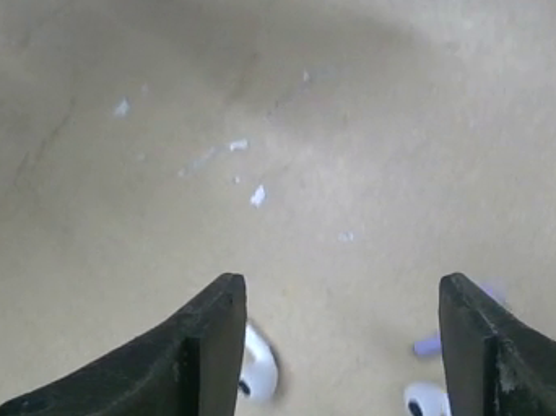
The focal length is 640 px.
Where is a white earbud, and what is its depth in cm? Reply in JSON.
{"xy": [259, 377], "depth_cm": 22.5}
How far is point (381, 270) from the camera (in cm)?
22.3
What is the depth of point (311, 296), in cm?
22.8
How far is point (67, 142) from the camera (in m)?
0.26
